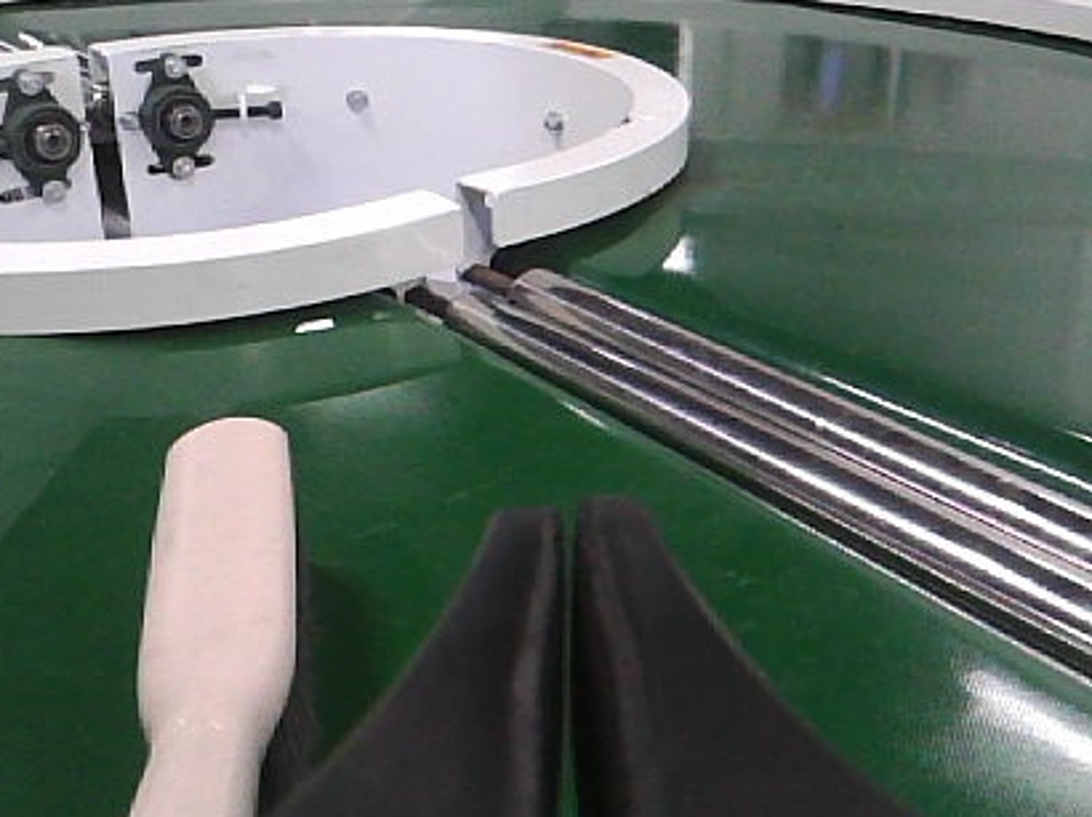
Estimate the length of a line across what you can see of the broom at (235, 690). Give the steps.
Physical span ≈ 3.6 cm
Endpoints: (138, 675), (288, 699)
Span in pixels = √((288 - 138)² + (699 - 675)²) = 152 px
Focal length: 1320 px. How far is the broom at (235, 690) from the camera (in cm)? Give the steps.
Distance = focal length · physical span / span in pixels = 1320 · 3.6 / 152 = 31.3 cm
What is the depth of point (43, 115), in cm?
104.1
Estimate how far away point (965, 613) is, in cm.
41.7
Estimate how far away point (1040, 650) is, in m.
0.399
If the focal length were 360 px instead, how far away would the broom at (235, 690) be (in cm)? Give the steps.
Distance = focal length · physical span / span in pixels = 360 · 3.6 / 152 = 8.5 cm
